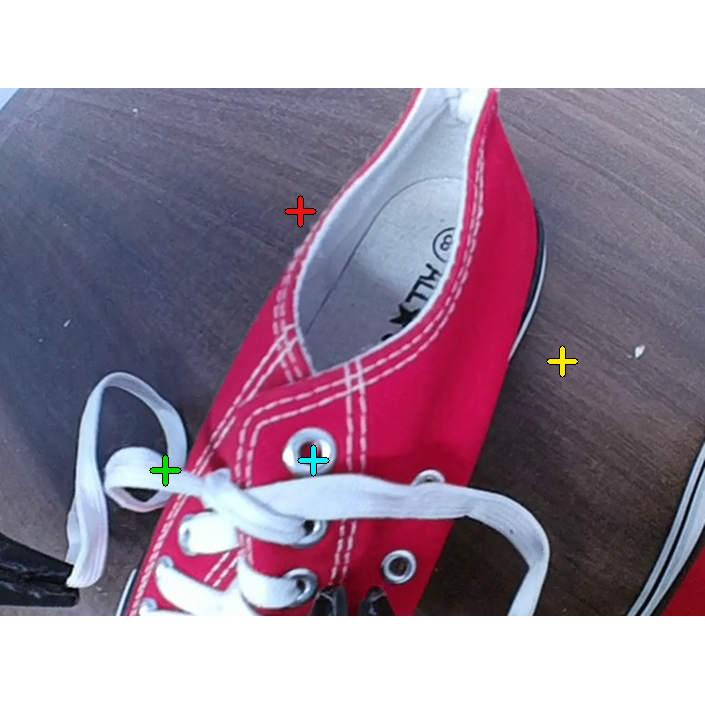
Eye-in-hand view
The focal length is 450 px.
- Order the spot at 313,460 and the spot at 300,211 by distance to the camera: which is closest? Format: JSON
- {"answer": "spot at 313,460"}
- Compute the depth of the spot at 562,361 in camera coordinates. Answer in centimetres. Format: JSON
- {"answer_cm": 14.0}
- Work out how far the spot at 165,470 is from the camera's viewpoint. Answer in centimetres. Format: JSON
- {"answer_cm": 8.7}
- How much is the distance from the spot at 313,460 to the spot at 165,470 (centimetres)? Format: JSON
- {"answer_cm": 3.2}
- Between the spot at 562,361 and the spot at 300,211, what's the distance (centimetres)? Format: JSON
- {"answer_cm": 11.8}
